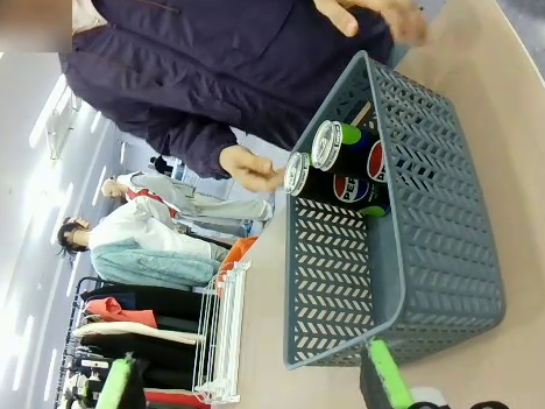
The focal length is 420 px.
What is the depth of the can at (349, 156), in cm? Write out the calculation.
Actual span ≈ 6.2 cm
Edges: (346, 175), (356, 127)
Apparent span = √((356 − 346)² + (175 − 127)²) = 49 px
Distance from the camera = focal length × actual span ÷ apparent span = 420 × 6.2 ÷ 49 = 53.1 cm
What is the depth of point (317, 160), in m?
0.52
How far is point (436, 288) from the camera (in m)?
0.30
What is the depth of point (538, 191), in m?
0.31
